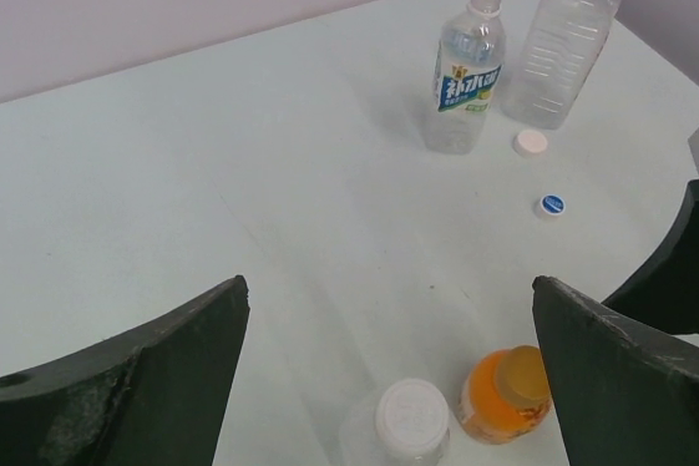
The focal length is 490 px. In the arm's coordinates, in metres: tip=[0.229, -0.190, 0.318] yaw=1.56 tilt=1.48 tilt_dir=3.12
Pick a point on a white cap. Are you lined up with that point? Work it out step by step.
White cap: at (411, 416)
Where the gripper would land if it went straight down: (363, 457)
Offset right in the picture ≈ 0.020 m
Offset up in the picture ≈ -0.008 m (measured parallel to the ground, though from here the point appears above the landing spot)
Picture right, in the arm's axes = (cos(yaw), sin(yaw)) = (cos(1.56), sin(1.56)) = (0.011, 1.000)
Picture up, in the arm's axes = (-sin(yaw), cos(yaw)) = (-1.000, 0.011)
Move = offset right × picture right + offset up × picture up = 0.020 × (0.011, 1.000) + (-0.008) × (-1.000, 0.011) = (0.008, 0.020) m
Goal = tip + move = (0.229, -0.190) + (0.008, 0.020) = (0.237, -0.170) m
Distance to move = √(0.008² + 0.020²) = 0.022 m
Lined up (within 0.02 m)? 0.022 ≥ 0.02, so no
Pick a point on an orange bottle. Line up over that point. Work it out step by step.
Orange bottle: at (506, 399)
Where the gripper would land if it went straight down: (363, 457)
Offset right in the picture ≈ 0.099 m
Offset up in the picture ≈ 0.024 m
Picture right, in the arm's axes = (cos(yaw), sin(yaw)) = (cos(1.56), sin(1.56)) = (0.011, 1.000)
Picture up, in the arm's axes = (-sin(yaw), cos(yaw)) = (-1.000, 0.011)
Move = offset right × picture right + offset up × picture up = 0.099 × (0.011, 1.000) + 0.024 × (-1.000, 0.011) = (-0.023, 0.099) m
Goal = tip + move = (0.229, -0.190) + (-0.023, 0.099) = (0.206, -0.091) m
Distance to move = √((-0.023)² + 0.099²) = 0.102 m
Already lined up (within 0.02 m)? 0.102 ≥ 0.02, so no
